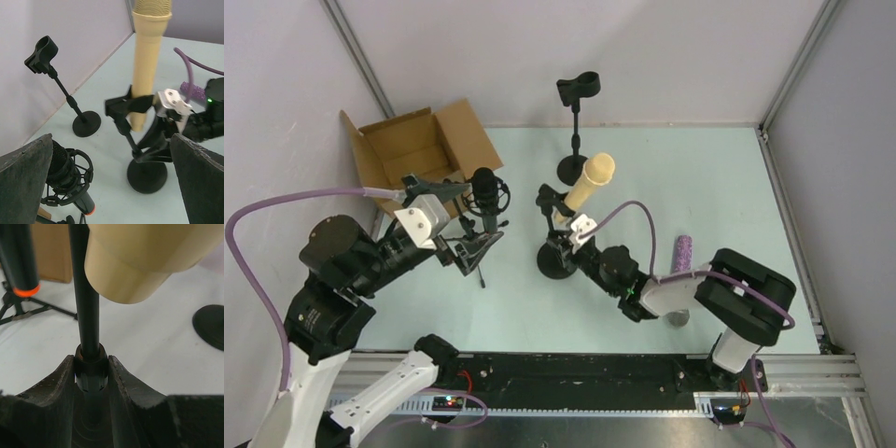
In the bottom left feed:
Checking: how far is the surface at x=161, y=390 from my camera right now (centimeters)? 29.5cm
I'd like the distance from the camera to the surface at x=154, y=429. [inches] 2.0in
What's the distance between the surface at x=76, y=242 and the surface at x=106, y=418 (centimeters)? 19.3cm
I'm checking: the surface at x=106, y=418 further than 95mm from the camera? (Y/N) Y
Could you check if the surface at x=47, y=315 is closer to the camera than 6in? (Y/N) N
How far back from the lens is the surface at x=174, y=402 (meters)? 0.039m
